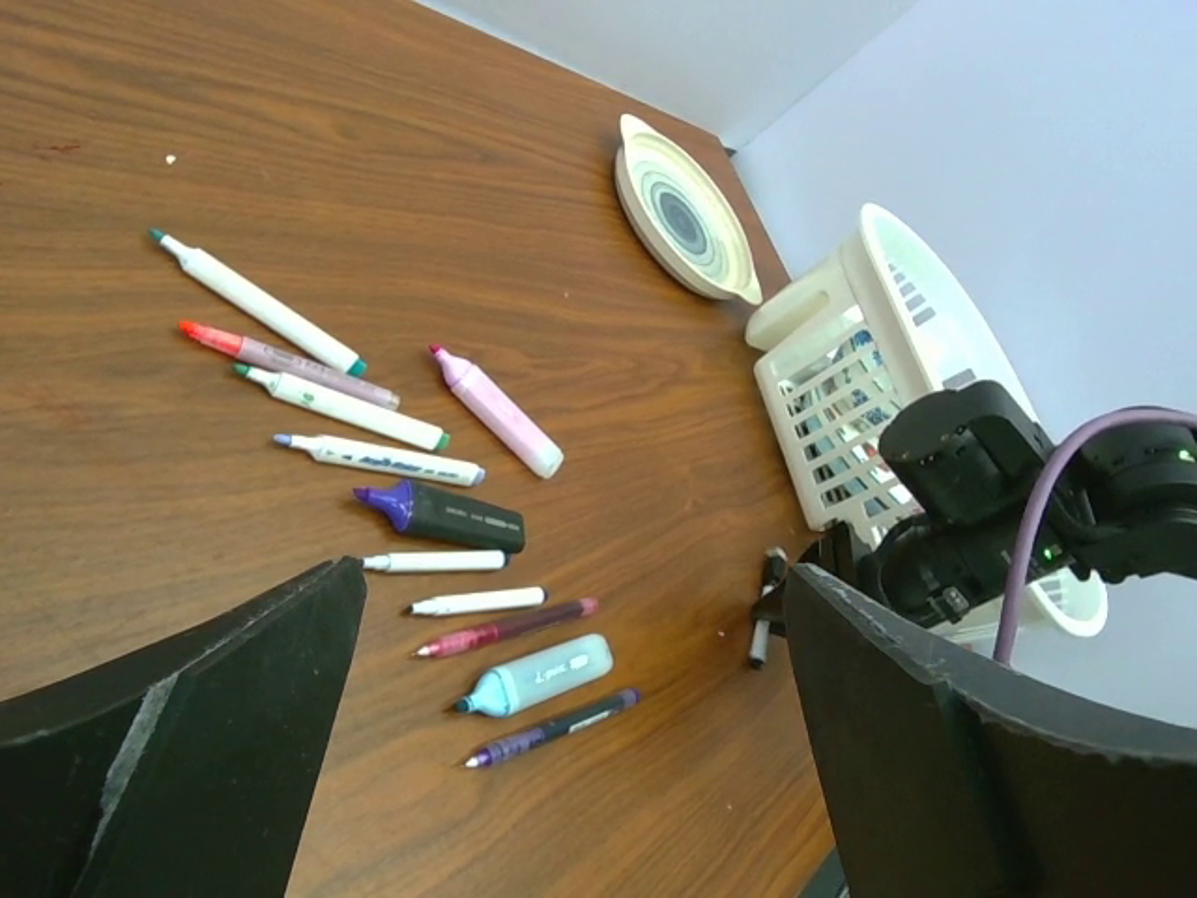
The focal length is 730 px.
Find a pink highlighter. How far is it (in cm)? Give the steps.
Position in the image: (468, 378)
Endpoints: (432, 345), (556, 469)
Span in the image = √((556 − 432)² + (469 − 345)²) = 175 px
True span ≈ 10.2 cm
Distance = focal length × true span / span in the image = 730 × 10.2 / 175 = 42.5 cm
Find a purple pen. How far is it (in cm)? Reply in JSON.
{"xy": [588, 715], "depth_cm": 38.4}
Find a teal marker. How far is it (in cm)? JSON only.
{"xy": [197, 262], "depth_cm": 33.5}
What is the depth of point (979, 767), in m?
0.073
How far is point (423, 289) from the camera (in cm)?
44.4
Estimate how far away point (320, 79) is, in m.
0.459
